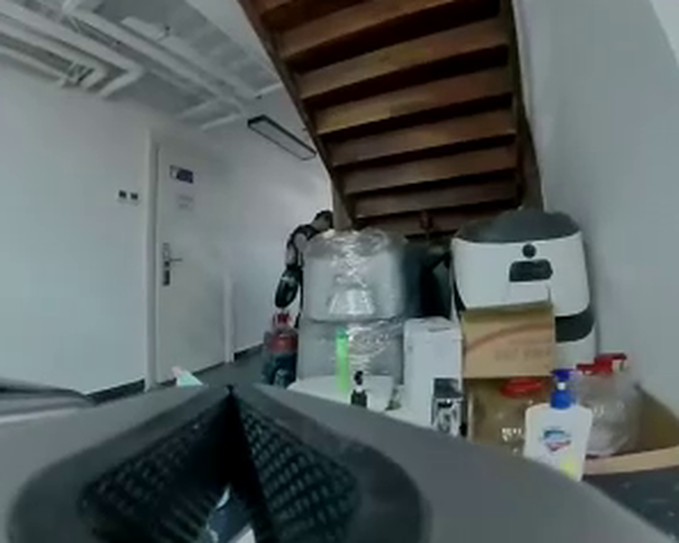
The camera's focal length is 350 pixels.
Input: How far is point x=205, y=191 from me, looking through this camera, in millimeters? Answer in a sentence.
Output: Measured from the camera, point x=205, y=191 is 2935 millimeters away.
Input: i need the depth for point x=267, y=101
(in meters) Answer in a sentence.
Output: The estimated depth of point x=267, y=101 from the camera is 2.916 meters.
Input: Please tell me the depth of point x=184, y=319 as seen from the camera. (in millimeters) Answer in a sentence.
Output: The range from the camera to point x=184, y=319 is 2693 millimeters.
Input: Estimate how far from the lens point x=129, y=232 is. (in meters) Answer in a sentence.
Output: The distance between the lens and point x=129, y=232 is 2.172 meters.
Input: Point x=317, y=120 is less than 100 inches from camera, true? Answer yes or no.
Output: Yes.
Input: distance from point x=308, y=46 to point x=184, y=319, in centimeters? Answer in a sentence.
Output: The estimated distance from point x=184, y=319 to point x=308, y=46 is 225.6 centimeters.
